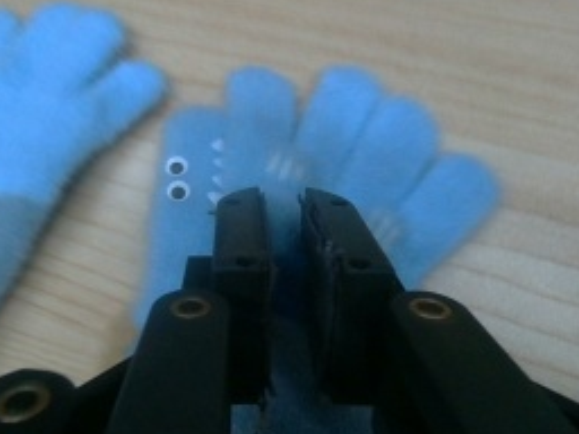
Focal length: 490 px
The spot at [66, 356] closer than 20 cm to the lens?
Yep.
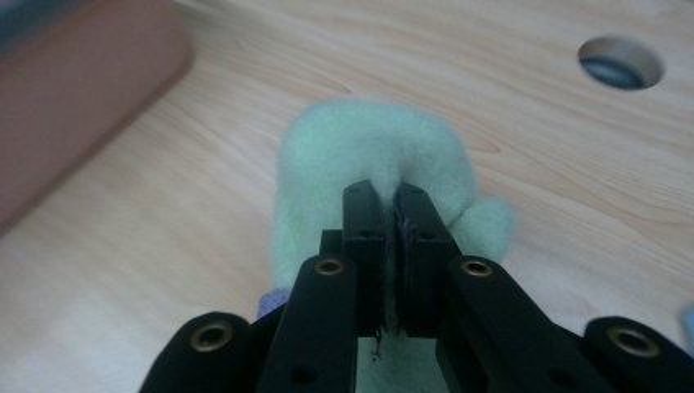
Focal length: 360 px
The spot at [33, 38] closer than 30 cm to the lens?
Yep.
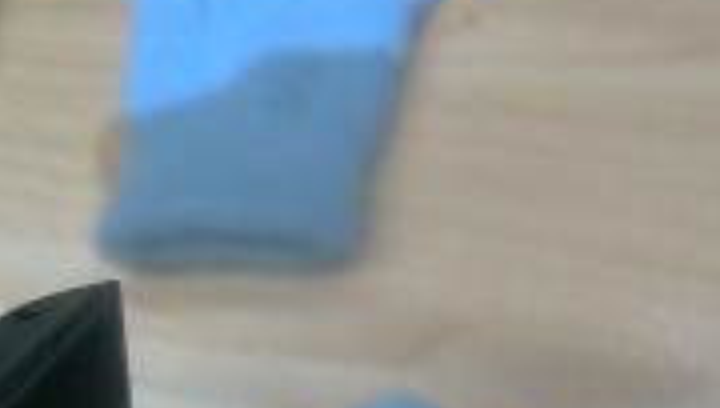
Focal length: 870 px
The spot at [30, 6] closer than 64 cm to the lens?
Yep.
